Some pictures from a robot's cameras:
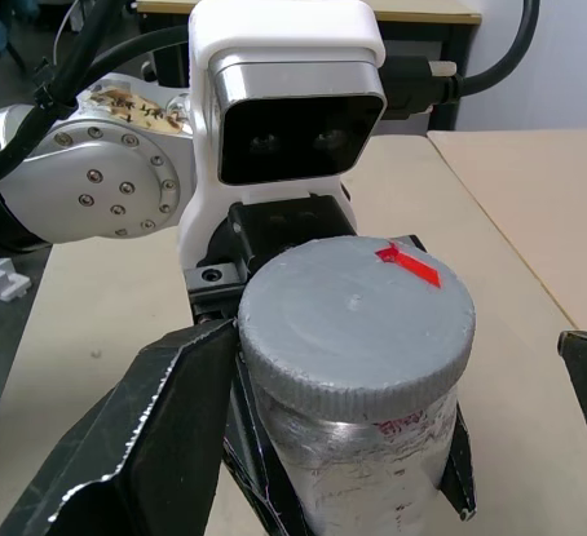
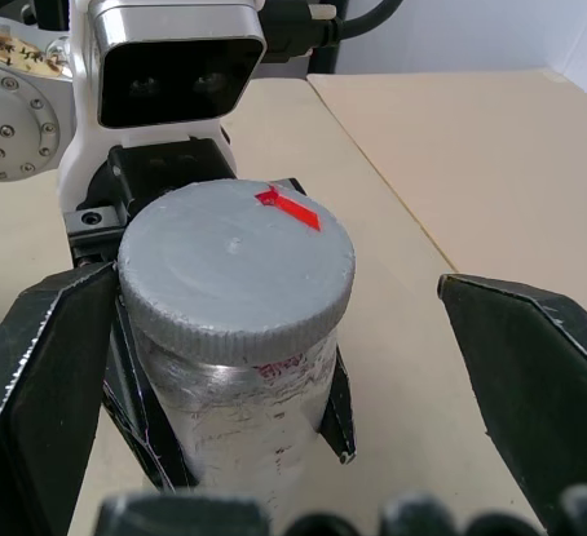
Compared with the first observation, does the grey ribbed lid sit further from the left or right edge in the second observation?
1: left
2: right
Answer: 2
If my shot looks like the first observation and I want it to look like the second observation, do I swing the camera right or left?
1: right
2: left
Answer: 1
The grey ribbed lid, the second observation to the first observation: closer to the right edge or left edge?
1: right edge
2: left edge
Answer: 1
